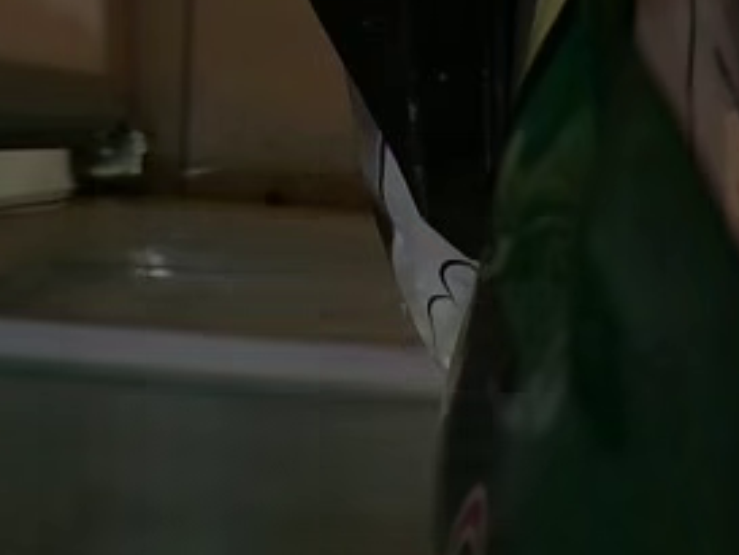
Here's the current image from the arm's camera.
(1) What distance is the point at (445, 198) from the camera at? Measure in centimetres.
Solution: 8.5 cm.
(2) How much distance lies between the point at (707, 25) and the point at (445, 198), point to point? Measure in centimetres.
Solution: 2.6 cm.
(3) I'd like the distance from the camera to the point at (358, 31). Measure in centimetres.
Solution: 7.5 cm.
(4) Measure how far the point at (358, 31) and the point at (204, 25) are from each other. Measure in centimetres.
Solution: 58.4 cm.
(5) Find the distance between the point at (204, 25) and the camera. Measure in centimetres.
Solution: 63.8 cm.
